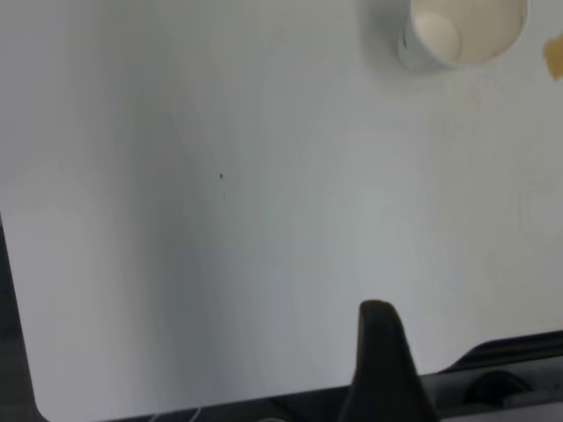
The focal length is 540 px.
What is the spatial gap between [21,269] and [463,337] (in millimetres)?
452

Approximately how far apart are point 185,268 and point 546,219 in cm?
36.7

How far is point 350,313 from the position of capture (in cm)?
55.1

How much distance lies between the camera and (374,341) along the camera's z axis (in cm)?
10.4

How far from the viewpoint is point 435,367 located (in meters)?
0.555

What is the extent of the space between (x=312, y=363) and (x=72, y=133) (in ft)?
1.100

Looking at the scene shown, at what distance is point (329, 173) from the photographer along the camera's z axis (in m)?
0.543

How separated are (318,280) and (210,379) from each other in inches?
5.94

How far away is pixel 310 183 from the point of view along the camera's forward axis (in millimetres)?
543

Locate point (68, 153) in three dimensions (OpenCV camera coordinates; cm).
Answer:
(-21.9, -6.4, 54.2)

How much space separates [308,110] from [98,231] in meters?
0.244

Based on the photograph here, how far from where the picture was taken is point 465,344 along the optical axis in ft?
1.816

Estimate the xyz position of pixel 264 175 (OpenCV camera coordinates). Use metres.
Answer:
(-0.023, -0.043, 0.543)

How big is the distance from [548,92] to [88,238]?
48.1 centimetres

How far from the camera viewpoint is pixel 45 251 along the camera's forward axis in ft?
1.795

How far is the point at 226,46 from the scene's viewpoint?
0.536 metres

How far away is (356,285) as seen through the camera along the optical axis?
549 millimetres

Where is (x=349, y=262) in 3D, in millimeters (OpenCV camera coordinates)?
(63, 46, 548)
